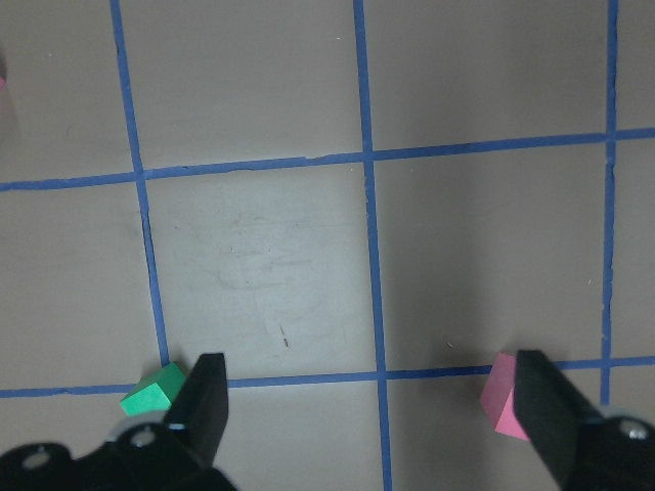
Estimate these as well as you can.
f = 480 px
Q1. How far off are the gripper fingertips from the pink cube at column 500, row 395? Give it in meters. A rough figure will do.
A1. 0.38m

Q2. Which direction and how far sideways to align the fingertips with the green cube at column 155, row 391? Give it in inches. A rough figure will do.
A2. 8in left

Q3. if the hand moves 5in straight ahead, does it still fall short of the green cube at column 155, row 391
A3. yes

